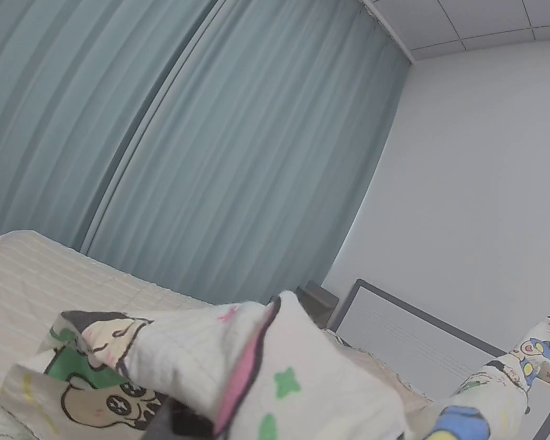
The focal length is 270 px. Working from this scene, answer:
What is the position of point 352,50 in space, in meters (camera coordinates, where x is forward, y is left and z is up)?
(1.880, -0.652, 1.315)

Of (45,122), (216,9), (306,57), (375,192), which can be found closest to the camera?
(45,122)

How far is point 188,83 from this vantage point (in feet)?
4.35

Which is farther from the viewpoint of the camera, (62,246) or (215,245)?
(215,245)

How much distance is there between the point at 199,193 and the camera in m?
1.53

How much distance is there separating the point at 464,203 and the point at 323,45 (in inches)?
56.82

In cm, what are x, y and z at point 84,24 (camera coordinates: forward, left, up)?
(95.6, 95.8, 99.2)

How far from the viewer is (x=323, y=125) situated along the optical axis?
1875mm

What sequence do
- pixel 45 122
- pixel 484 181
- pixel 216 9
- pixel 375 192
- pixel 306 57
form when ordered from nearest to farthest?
pixel 45 122 → pixel 216 9 → pixel 484 181 → pixel 306 57 → pixel 375 192

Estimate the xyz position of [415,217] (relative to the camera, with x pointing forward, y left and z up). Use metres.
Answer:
(1.803, -0.976, 0.000)

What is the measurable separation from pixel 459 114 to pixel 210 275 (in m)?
2.13

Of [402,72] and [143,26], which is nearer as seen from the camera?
[143,26]

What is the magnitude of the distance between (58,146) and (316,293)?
6.592ft

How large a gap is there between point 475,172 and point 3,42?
111.43 inches

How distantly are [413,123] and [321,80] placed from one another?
0.91 m

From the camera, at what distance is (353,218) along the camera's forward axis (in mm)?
2243

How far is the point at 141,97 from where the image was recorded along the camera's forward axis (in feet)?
4.00

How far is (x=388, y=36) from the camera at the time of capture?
206.8 centimetres

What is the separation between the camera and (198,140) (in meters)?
1.45

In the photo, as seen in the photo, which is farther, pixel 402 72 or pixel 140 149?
pixel 402 72

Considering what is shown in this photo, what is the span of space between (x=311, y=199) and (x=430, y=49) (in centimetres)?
181.9

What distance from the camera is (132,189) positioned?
1.31 meters

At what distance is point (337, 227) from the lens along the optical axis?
2172mm
